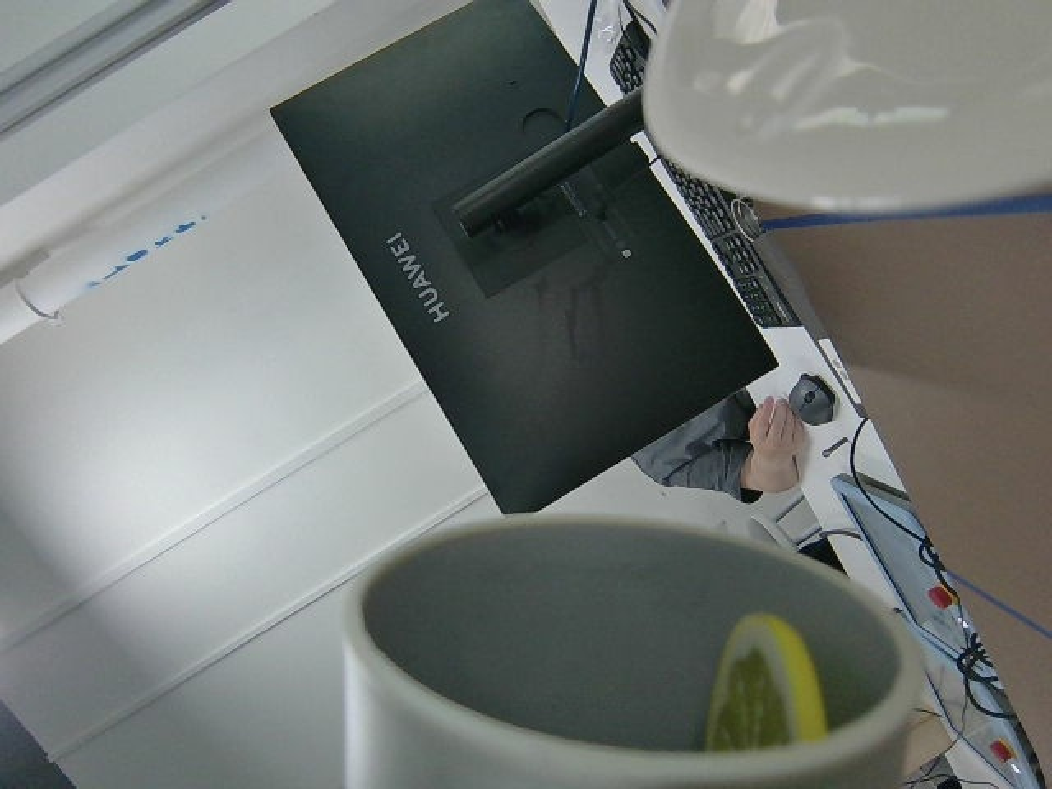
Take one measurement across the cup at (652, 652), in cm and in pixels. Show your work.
Physical size ≈ 8.7 cm
Opposite edges: (346, 652), (918, 652)
Size in the image = 918 - 346 = 572 px
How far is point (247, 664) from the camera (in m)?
2.630
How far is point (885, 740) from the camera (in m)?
0.099
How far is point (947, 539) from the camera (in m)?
0.710
